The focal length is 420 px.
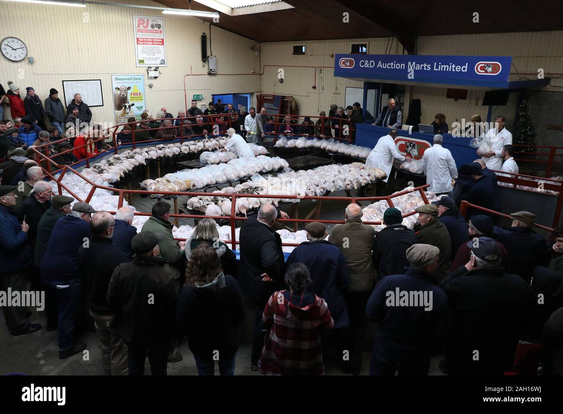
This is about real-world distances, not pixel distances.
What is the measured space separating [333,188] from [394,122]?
449 centimetres

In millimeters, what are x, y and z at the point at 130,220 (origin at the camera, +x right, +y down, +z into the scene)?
(-1661, 145, 4668)

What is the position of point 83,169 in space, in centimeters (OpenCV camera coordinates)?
(-499, -96, 1070)

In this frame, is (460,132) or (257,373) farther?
(460,132)

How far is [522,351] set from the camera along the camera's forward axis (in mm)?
4121

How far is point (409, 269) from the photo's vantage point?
3.29 metres

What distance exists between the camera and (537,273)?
13.9 feet

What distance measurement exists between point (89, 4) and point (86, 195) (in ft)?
32.7

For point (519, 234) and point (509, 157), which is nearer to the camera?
point (519, 234)

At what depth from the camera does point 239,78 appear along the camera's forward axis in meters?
20.4

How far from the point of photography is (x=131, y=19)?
639 inches

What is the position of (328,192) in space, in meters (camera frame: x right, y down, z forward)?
(1.07, -0.32, 9.71)

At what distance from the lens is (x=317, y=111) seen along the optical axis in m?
18.7

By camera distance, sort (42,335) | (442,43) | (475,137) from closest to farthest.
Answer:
1. (42,335)
2. (475,137)
3. (442,43)

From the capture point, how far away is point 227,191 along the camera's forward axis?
8.72 meters

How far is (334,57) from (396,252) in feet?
35.7

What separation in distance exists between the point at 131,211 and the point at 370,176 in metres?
7.00

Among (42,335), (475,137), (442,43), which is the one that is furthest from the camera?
(442,43)

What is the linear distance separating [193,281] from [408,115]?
13.1 metres

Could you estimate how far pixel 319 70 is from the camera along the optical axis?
18094 millimetres

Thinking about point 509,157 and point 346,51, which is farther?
point 346,51

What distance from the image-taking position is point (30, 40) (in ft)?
46.3

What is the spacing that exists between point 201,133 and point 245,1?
5.52 meters
